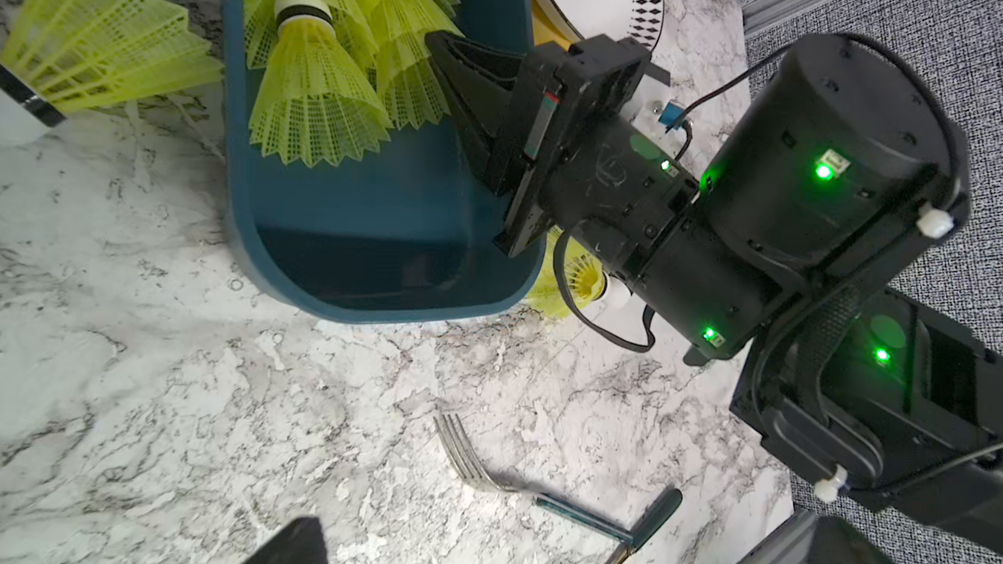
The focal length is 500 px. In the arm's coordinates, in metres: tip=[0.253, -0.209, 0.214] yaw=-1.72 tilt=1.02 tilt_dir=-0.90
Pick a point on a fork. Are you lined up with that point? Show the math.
Fork: at (461, 454)
Going straight down, the gripper lands at: (230, 440)
Error right in the image ≈ 0.122 m
Error up in the image ≈ -0.018 m
Image right, in the arm's axes = (cos(yaw), sin(yaw)) = (cos(-1.72), sin(-1.72)) = (-0.149, -0.989)
Image up, in the arm's axes = (-sin(yaw), cos(yaw)) = (0.989, -0.149)
Move = error right · image right + error up · image up = 0.122 · (-0.149, -0.989) + (-0.018) · (0.989, -0.149) = (-0.036, -0.118) m
New position = tip + move = (0.253, -0.209) + (-0.036, -0.118) = (0.217, -0.327) m
Length of the move = √((-0.036)² + (-0.118)²) = 0.123 m
Lined up (within 0.02 m)? 0.123 ≥ 0.02, so no
